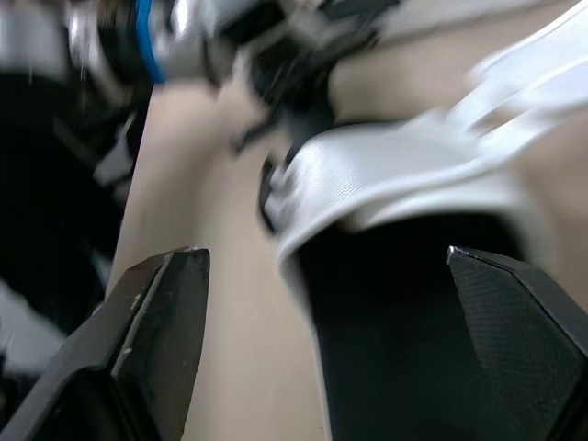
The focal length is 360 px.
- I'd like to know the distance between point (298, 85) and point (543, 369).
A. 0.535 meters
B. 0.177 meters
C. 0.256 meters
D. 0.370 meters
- B
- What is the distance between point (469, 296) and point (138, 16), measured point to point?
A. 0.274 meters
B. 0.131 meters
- A
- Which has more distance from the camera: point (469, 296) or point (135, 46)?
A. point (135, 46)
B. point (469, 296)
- A
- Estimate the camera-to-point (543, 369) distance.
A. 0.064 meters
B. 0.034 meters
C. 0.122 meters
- A
